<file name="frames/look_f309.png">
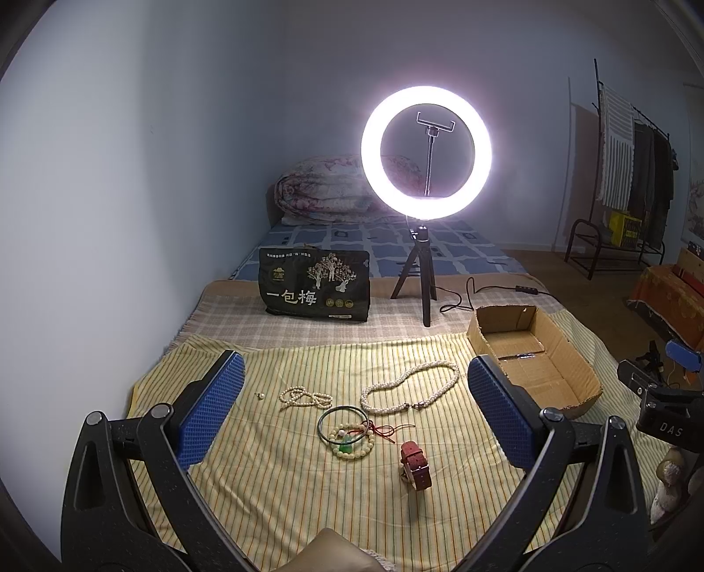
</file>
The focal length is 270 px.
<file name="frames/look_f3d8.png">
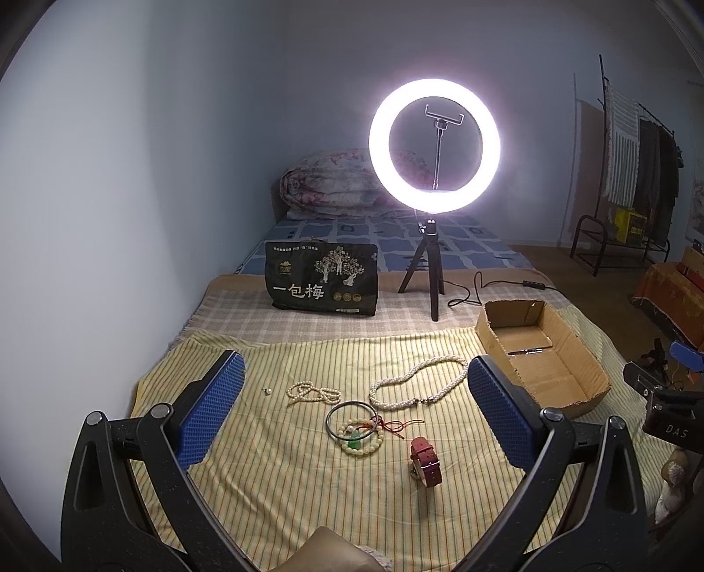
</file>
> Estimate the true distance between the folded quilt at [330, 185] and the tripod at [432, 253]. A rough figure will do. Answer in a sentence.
It's about 31 in.
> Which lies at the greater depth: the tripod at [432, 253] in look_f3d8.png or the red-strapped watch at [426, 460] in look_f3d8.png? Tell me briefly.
Probably the tripod.
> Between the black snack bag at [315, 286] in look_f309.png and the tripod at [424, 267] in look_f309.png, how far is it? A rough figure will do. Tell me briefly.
roughly 9 in
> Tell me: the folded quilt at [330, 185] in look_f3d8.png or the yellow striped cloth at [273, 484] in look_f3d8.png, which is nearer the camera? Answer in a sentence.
That would be the yellow striped cloth.
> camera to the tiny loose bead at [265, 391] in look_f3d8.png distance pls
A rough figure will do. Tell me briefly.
Maybe 14 in.
